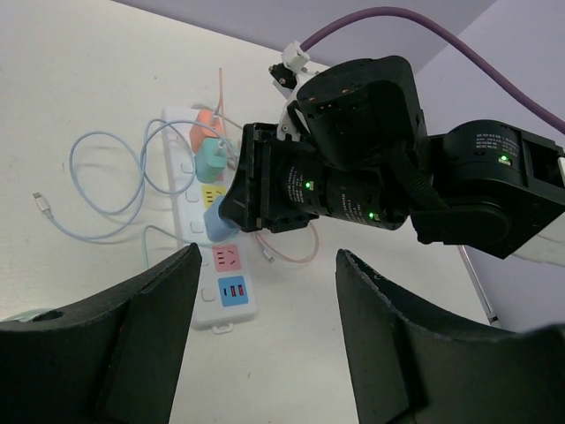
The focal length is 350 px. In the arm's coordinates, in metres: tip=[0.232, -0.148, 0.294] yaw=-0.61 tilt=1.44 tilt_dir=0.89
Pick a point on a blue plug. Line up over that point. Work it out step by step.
Blue plug: at (218, 222)
Going straight down, the gripper lands at: (136, 349)
Error right in the picture ≈ 0.048 m
Error up in the picture ≈ 0.134 m
Picture right, in the arm's axes = (cos(yaw), sin(yaw)) = (cos(-0.61), sin(-0.61)) = (0.820, -0.573)
Picture up, in the arm's axes = (-sin(yaw), cos(yaw)) = (0.573, 0.820)
Move = error right × picture right + error up × picture up = 0.048 × (0.820, -0.573) + 0.134 × (0.573, 0.820) = (0.116, 0.082) m
New position = tip + move = (0.232, -0.148) + (0.116, 0.082) = (0.348, -0.066) m
Length of the move = √(0.116² + 0.082²) = 0.142 m
Lined up before the move (within 0.02 m)? 0.142 ≥ 0.02, so no
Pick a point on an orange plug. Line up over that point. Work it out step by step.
Orange plug: at (201, 134)
Going straight down, the gripper lands at: (136, 349)
Error right in the picture ≈ 0.012 m
Error up in the picture ≈ 0.256 m
Picture right, in the arm's axes = (cos(yaw), sin(yaw)) = (cos(-0.61), sin(-0.61)) = (0.820, -0.573)
Picture up, in the arm's axes = (-sin(yaw), cos(yaw)) = (0.573, 0.820)
Move = error right × picture right + error up × picture up = 0.012 × (0.820, -0.573) + 0.256 × (0.573, 0.820) = (0.157, 0.203) m
New position = tip + move = (0.232, -0.148) + (0.157, 0.203) = (0.389, 0.055) m
Length of the move = √(0.157² + 0.203²) = 0.257 m
Lined up before the move (within 0.02 m)? 0.257 ≥ 0.02, so no
